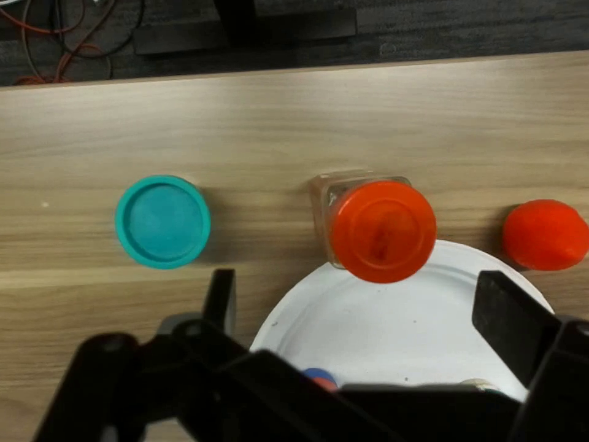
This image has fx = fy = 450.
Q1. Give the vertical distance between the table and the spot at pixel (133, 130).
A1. 0.0 centimetres.

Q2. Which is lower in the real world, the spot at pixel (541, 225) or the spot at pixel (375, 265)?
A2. The spot at pixel (541, 225).

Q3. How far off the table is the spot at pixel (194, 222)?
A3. 5.0 centimetres.

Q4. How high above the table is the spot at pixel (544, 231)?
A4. 4.1 centimetres.

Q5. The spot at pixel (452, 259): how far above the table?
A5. 1.9 centimetres.

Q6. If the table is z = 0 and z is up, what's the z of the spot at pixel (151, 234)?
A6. 4.9 centimetres.

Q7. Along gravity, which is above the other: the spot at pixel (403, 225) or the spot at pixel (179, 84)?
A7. The spot at pixel (403, 225).

